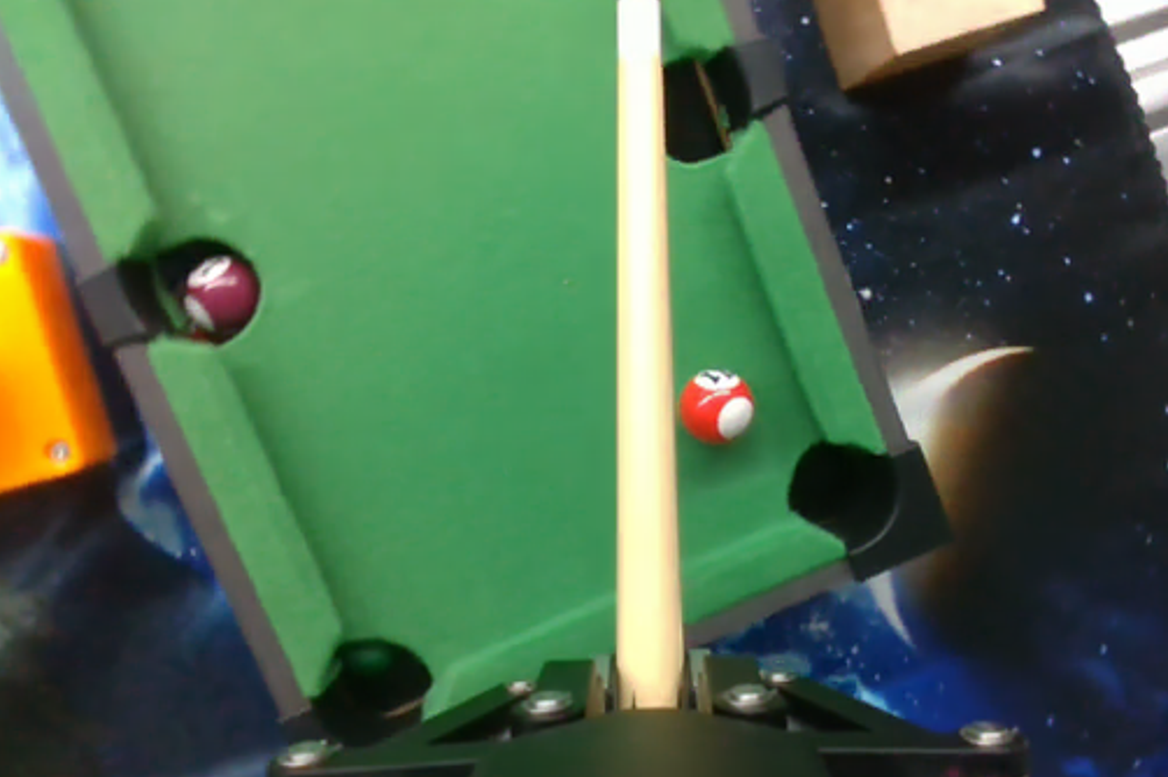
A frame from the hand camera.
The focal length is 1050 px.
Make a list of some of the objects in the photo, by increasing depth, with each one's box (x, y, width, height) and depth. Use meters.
- red billiard ball: [181, 256, 80, 84], 0.345 m
- red billiard ball: [679, 370, 75, 74], 0.345 m

